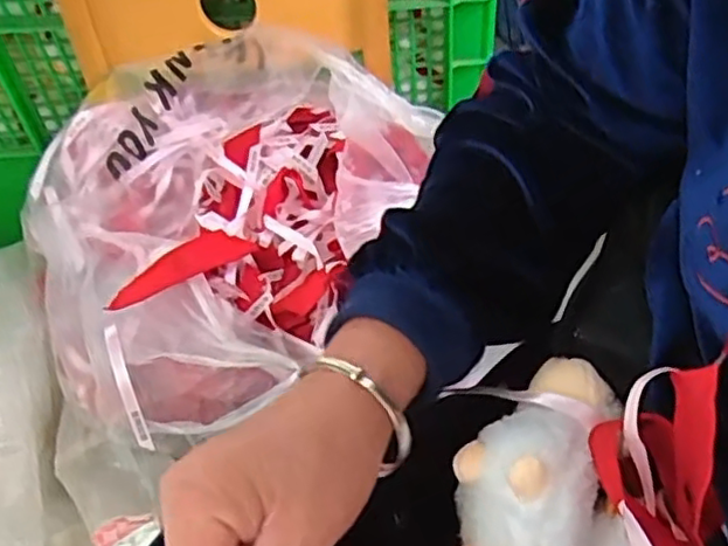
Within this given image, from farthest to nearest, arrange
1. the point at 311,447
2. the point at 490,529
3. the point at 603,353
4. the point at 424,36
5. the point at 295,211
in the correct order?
the point at 424,36 → the point at 295,211 → the point at 603,353 → the point at 490,529 → the point at 311,447

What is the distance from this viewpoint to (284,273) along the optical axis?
0.688 meters

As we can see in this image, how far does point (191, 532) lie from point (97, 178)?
1.739 ft

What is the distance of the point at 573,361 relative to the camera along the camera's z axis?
1.190ft

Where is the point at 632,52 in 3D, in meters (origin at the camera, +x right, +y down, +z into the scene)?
(0.126, -0.102, 0.335)

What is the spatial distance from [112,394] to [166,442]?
0.062 metres

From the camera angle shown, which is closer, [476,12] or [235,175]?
[235,175]

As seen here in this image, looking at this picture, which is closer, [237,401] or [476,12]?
[237,401]

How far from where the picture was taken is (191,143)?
2.409 ft

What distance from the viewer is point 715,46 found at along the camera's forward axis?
290mm

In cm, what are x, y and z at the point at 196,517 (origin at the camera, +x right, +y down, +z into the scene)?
(-6.0, 9.0, 26.8)

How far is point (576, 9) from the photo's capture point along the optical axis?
1.216 ft

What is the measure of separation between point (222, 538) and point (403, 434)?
0.090 metres

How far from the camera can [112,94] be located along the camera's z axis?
72.1 cm

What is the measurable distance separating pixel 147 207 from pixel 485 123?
41.0 centimetres

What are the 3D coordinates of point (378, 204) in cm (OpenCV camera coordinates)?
(1.4, -5.6, 62.0)

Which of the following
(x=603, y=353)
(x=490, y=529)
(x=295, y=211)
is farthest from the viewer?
(x=295, y=211)

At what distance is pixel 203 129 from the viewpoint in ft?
2.415

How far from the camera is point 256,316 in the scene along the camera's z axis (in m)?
0.642

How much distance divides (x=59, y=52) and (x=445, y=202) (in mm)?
547

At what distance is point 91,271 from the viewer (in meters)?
0.665

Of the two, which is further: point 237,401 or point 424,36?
point 424,36
